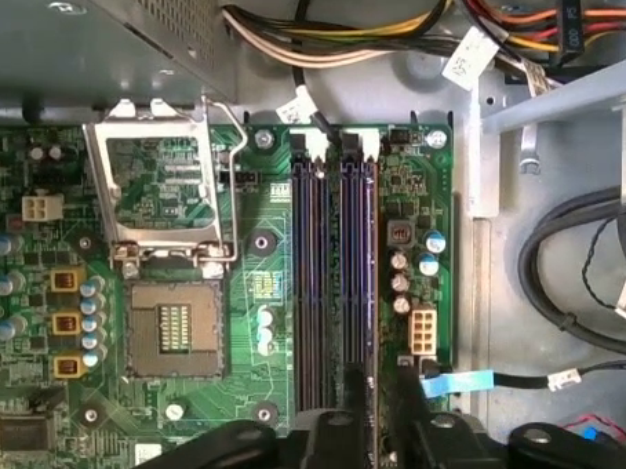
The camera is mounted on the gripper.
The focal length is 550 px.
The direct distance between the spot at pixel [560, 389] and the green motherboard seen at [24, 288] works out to 24.5 cm.
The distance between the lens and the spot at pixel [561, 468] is 9.4 cm.
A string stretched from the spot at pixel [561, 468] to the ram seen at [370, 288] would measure 12.4 cm.
